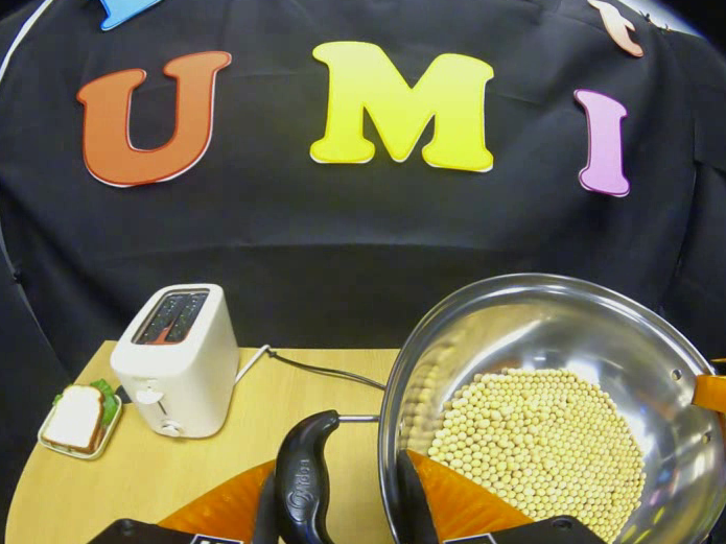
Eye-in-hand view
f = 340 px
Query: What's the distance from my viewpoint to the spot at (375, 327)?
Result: 684 mm.
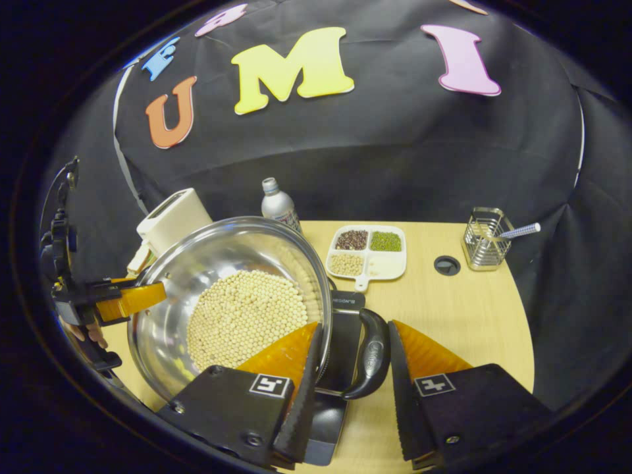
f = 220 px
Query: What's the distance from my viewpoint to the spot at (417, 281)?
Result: 338 mm.
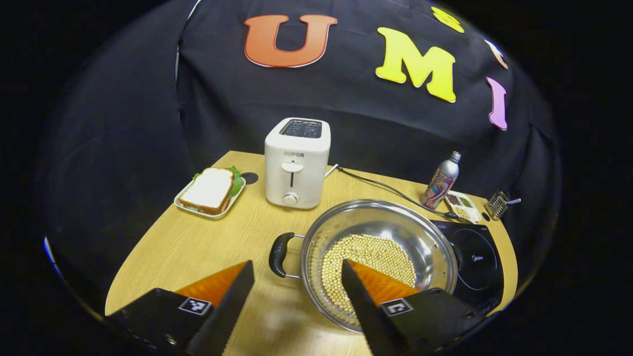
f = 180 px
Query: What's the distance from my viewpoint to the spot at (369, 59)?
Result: 445 mm.
